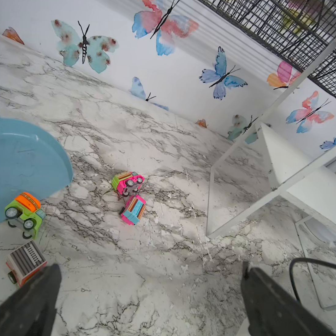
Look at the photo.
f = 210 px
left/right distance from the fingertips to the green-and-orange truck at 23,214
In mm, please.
left 148 mm
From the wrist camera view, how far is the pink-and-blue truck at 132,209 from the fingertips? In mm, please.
around 215 mm
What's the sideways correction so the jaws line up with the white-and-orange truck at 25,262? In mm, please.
left 126 mm
